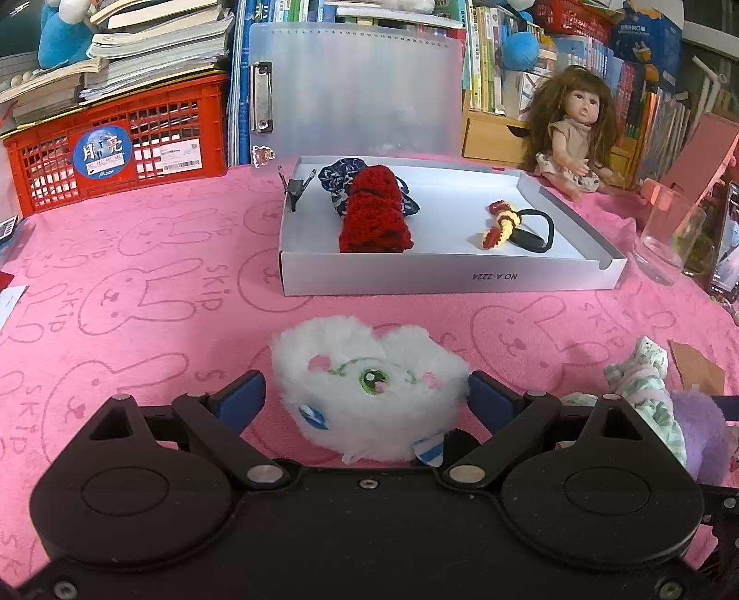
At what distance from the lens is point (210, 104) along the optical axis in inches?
14.08

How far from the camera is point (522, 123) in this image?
514mm

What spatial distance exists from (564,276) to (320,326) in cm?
20.4

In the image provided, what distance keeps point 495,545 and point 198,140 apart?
48.2 centimetres

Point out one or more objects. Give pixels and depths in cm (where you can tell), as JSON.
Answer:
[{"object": "blue patterned pouch", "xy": [336, 180], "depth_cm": 32.1}, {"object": "white tray", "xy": [453, 276], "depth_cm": 23.0}, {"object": "white plush toy", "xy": [369, 387], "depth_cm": 12.4}, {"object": "pink tabletop", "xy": [138, 286], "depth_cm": 22.0}, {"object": "yellow-and-red hair tie", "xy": [513, 226]}]

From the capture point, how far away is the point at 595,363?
19.2 centimetres

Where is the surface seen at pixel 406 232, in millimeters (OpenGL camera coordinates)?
(28, 42, -245)

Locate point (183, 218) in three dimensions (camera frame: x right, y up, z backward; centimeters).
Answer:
(-18.9, 7.4, -31.2)

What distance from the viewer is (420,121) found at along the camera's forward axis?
0.464m

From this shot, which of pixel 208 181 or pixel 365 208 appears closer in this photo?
pixel 365 208

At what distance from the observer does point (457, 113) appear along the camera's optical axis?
46.5 centimetres

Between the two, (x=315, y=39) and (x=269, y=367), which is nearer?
(x=269, y=367)

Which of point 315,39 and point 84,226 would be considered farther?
point 315,39

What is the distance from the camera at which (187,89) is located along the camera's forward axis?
0.334 metres

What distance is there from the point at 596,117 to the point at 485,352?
511 millimetres

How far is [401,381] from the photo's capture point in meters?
0.125

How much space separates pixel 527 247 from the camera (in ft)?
0.975

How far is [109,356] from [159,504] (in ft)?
0.567
